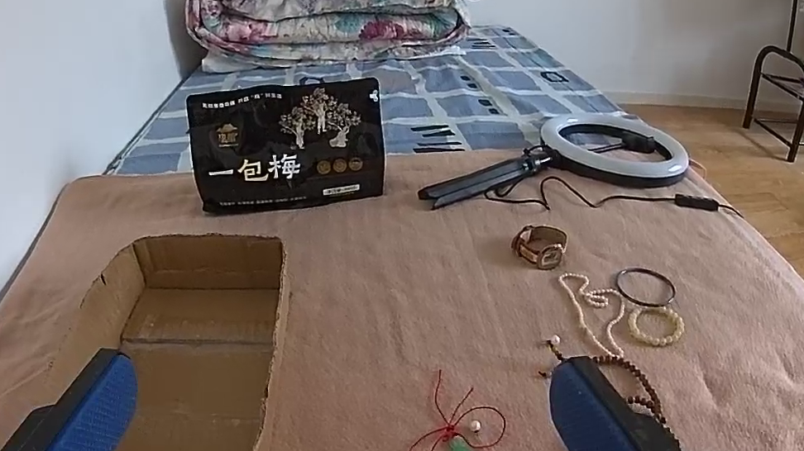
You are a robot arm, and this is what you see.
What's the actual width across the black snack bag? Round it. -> 15 centimeters
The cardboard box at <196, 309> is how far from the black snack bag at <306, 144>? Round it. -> 24 centimeters
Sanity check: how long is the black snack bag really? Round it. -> 23 centimeters
